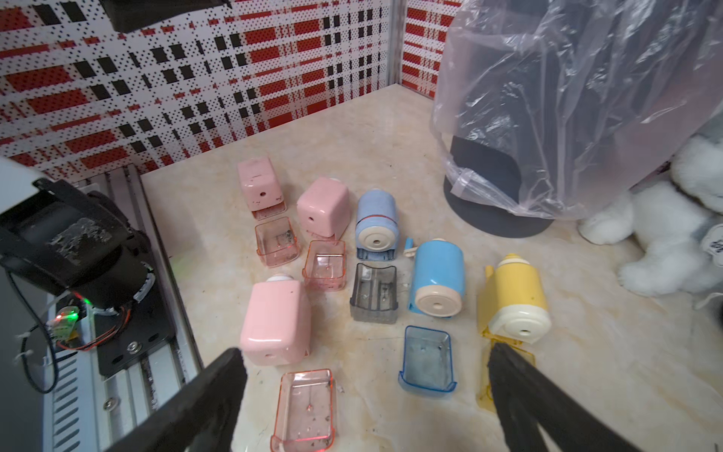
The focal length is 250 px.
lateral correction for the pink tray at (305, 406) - left
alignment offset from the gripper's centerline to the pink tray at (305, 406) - left by 6.3 cm, down by 19.2 cm
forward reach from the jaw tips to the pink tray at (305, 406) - 9.3 cm
